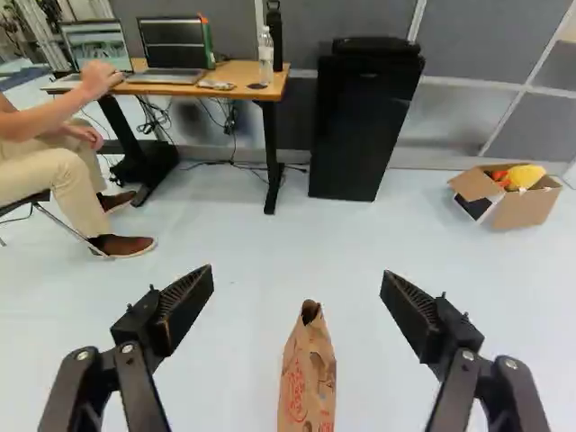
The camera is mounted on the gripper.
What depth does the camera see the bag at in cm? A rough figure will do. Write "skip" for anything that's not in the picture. 54
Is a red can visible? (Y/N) N.
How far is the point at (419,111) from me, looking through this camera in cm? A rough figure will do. 143
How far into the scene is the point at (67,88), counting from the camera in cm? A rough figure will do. 79
